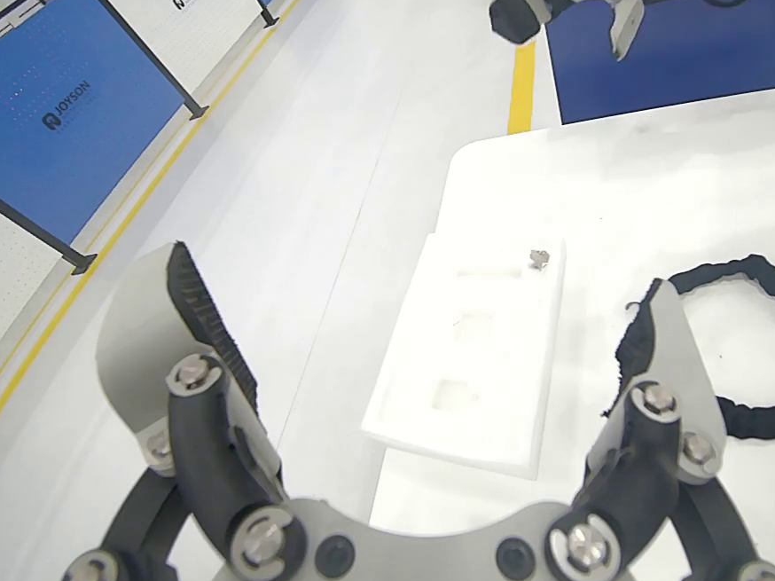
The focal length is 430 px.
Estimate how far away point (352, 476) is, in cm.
116.7
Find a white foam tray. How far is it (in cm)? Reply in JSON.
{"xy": [479, 352], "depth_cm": 50.9}
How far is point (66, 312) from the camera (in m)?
2.251
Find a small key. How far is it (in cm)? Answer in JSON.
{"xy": [539, 258], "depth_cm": 55.0}
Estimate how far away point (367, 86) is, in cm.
249.8
